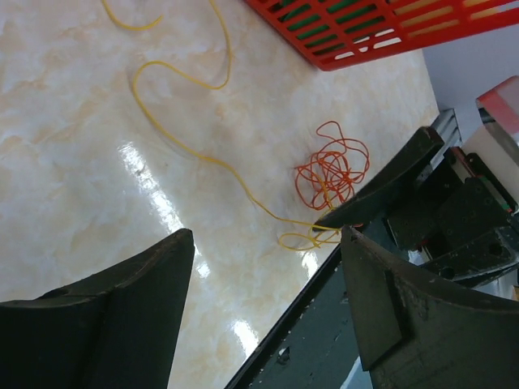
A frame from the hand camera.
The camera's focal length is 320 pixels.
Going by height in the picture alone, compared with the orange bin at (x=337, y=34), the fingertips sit lower.
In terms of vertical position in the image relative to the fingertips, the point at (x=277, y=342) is further down.
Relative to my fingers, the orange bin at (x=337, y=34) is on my right.
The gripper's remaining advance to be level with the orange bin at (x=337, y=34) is 0.243 metres.
